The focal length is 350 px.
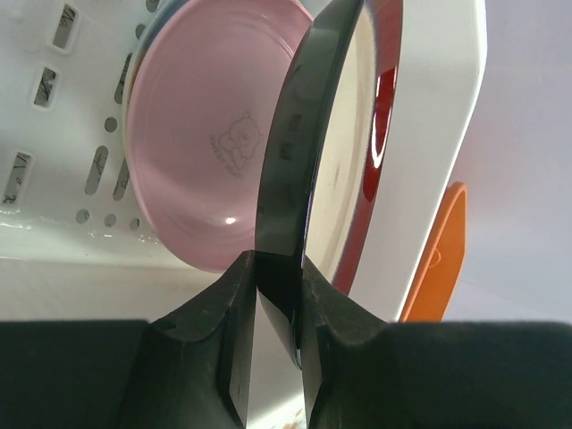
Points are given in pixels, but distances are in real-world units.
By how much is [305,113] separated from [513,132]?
14.32 inches

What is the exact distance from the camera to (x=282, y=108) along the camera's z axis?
0.117 m

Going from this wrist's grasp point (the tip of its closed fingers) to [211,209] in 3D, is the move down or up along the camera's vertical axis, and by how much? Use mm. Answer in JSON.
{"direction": "up", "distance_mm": 24}

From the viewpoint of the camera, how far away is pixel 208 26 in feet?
0.698

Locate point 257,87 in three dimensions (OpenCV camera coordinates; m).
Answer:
(-0.016, -0.097, 0.260)

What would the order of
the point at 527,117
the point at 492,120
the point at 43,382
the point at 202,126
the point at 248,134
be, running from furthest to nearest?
the point at 492,120 → the point at 527,117 → the point at 248,134 → the point at 202,126 → the point at 43,382

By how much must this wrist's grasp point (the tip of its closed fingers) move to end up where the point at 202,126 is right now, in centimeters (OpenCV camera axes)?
(-5.0, -8.0, 8.7)

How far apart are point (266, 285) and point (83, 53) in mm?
153

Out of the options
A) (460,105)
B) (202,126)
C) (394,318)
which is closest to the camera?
(202,126)

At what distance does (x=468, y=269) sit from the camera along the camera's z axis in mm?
868

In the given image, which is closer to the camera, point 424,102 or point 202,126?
point 202,126

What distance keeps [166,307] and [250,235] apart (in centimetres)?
8.3

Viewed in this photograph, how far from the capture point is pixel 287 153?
0.376 ft

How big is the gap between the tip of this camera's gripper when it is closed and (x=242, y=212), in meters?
0.135

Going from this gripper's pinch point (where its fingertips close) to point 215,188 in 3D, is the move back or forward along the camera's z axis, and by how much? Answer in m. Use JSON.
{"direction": "forward", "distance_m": 0.111}

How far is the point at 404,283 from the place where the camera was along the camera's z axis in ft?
1.036

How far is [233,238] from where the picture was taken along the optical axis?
27.2 cm

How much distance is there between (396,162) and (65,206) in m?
0.262

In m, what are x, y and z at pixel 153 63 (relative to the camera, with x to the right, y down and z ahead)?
(-0.070, -0.086, 0.194)

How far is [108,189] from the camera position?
0.214m

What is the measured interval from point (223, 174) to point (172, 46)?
9.4 cm

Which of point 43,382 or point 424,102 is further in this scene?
point 424,102

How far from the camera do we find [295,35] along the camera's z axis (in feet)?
0.833

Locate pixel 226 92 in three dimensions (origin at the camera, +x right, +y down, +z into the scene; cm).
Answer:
(-3.6, -8.6, 24.2)

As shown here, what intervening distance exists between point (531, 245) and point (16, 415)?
71.9cm

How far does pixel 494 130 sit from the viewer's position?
0.387 metres

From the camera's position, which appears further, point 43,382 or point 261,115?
point 261,115
